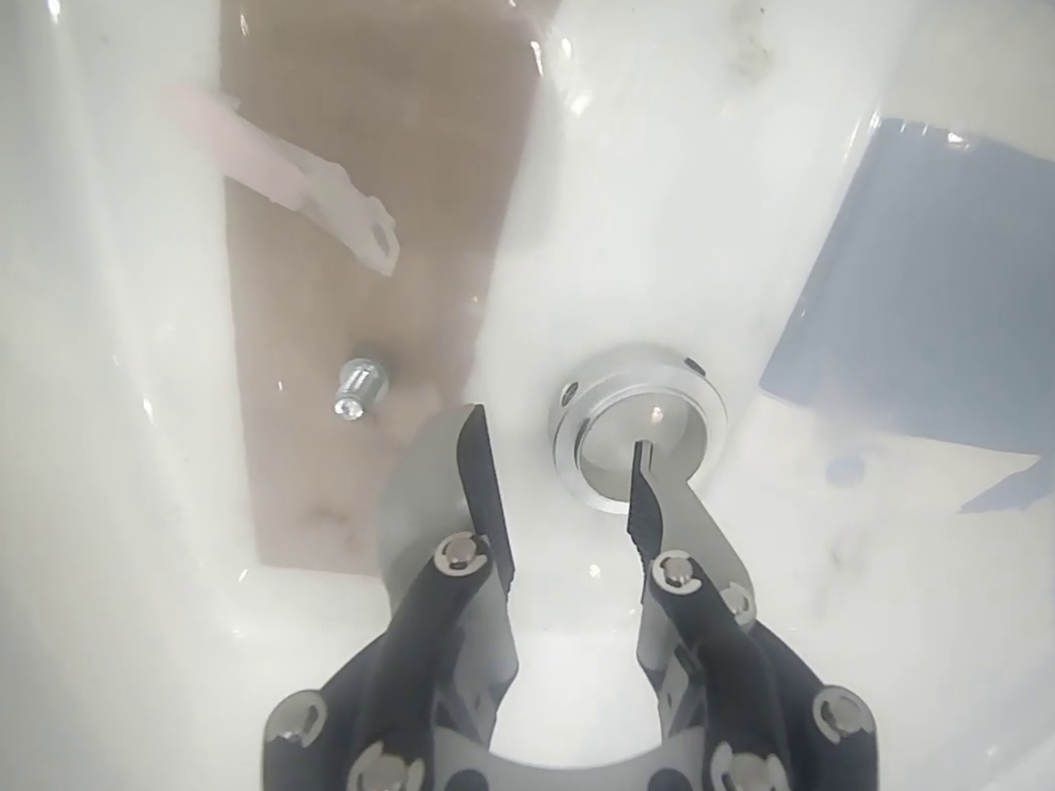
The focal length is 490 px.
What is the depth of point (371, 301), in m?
0.119
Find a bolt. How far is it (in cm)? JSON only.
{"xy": [366, 381], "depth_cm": 12.3}
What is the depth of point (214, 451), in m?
0.139
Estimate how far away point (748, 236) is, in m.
0.120
